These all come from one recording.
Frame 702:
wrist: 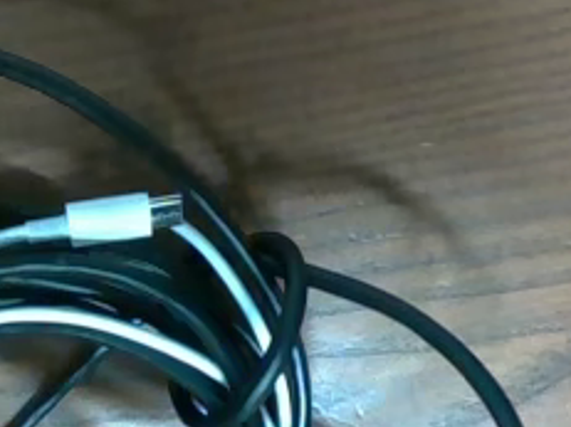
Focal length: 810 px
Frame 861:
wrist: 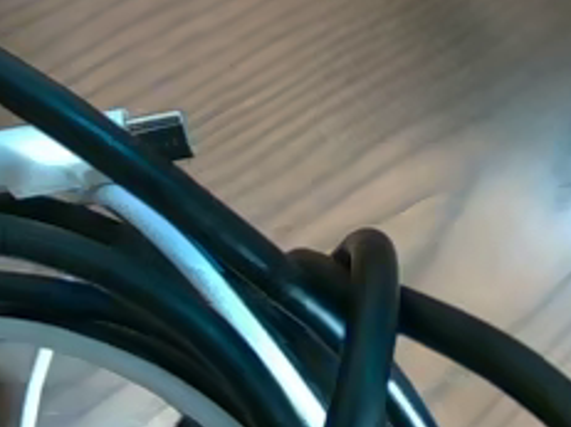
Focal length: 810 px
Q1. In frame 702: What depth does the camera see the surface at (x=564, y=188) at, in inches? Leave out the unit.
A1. 7.9

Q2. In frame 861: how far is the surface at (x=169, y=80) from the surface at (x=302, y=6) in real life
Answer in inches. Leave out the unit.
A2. 2.0

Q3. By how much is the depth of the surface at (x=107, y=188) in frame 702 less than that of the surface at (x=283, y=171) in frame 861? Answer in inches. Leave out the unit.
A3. 1.5

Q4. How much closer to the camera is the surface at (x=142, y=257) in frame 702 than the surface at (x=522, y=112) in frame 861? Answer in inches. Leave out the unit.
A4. 5.1

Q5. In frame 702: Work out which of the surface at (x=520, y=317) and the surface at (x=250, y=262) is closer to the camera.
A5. surface at (x=250, y=262)

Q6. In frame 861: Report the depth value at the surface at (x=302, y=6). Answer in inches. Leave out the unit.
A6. 9.4

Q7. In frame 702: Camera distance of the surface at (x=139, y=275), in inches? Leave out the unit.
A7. 6.4

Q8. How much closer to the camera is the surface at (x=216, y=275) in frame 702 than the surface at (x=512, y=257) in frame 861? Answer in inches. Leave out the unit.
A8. 4.8

